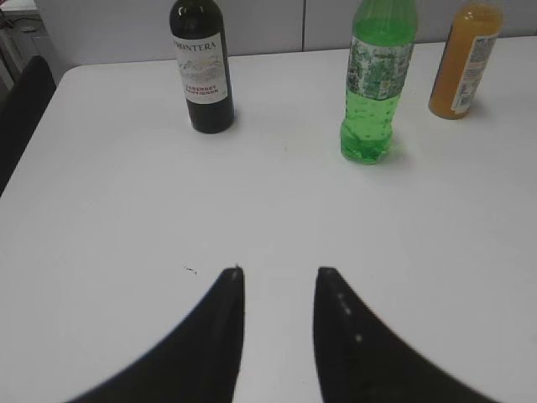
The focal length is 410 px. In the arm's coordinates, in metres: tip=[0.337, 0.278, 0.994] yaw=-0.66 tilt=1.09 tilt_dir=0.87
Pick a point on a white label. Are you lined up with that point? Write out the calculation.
White label: at (202, 66)
Where the gripper would land if it went straight down: below the image
Error right in the image ≈ -0.073 m
Error up in the image ≈ 0.374 m
Image right, in the arm's axes = (cos(yaw), sin(yaw)) = (cos(-0.66), sin(-0.66)) = (0.790, -0.613)
Image up, in the arm's axes = (-sin(yaw), cos(yaw)) = (0.613, 0.790)
Move = error right * image right + error up * image up = -0.073 * (0.790, -0.613) + 0.374 * (0.613, 0.790) = (0.172, 0.340) m
Target = tip + move = (0.337, 0.278) + (0.172, 0.340) = (0.509, 0.618) m
Distance to move = sqrt(0.172^2 + 0.340^2) = 0.381 m
Lined up (within 0.02 m)? 0.381 >= 0.02, so no
